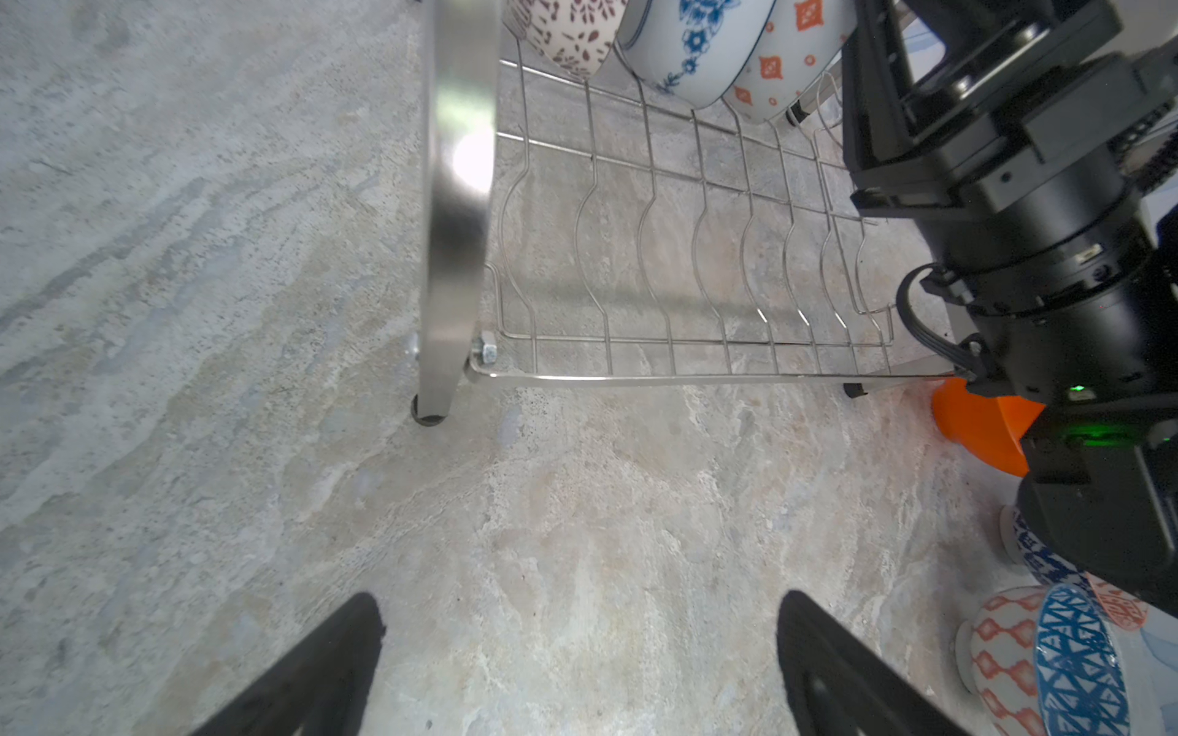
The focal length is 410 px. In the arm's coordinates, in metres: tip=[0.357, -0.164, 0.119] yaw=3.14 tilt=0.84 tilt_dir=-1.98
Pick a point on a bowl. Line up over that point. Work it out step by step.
Bowl: pixel (685, 44)
Where the gripper would land: (488, 557)
Gap right in the image ~ 0.053 m
Gap up in the image ~ 0.196 m
Image right, in the arm's axes = (cos(yaw), sin(yaw)) = (cos(3.14), sin(3.14)) = (-1.000, 0.002)
Image up, in the arm's axes = (-sin(yaw), cos(yaw)) = (-0.002, -1.000)
Move = gap right * image right + gap up * image up = 0.053 * (-1.000, 0.002) + 0.196 * (-0.002, -1.000) = (-0.053, -0.196) m
Target = tip + move = (0.357, -0.164) + (-0.053, -0.196) = (0.304, -0.360) m
Distance to move = sqrt((-0.053)**2 + (-0.196)**2) = 0.203 m
Lined up to begin with (within 0.02 m)? 0.203 >= 0.02, so no
